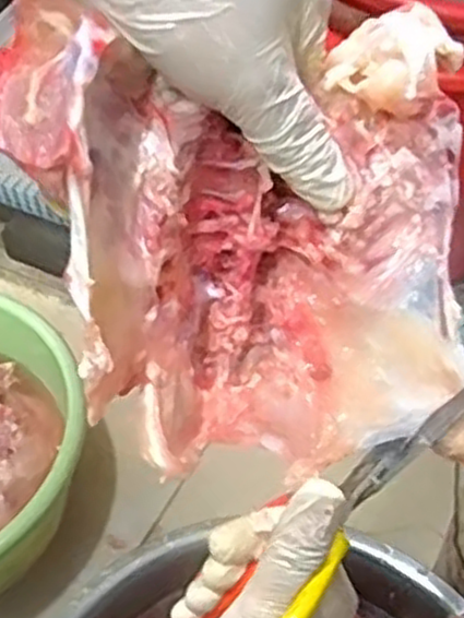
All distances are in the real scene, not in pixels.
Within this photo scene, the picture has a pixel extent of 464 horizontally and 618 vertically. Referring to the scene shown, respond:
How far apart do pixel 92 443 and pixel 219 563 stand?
2.076ft

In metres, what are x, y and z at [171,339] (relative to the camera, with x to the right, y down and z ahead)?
(-0.025, 0.014, 0.333)

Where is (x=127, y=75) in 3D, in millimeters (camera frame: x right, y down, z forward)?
(-38, -81, 307)

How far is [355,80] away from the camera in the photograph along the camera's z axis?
339 mm

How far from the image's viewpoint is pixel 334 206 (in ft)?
1.106

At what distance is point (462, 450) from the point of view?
341 mm

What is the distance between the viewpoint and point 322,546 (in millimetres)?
302

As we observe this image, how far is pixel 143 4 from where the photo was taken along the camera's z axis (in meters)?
0.279

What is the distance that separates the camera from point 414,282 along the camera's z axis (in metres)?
0.345

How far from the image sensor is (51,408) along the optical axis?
3.293ft

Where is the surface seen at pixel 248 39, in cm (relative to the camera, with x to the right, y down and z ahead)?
(0.5, -8.7, 28.8)

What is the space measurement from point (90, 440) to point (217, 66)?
0.738 metres

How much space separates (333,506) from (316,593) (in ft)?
0.127

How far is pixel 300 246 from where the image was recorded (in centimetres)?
35.0

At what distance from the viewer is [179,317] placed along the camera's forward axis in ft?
1.097

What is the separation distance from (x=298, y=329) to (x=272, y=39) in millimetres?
115
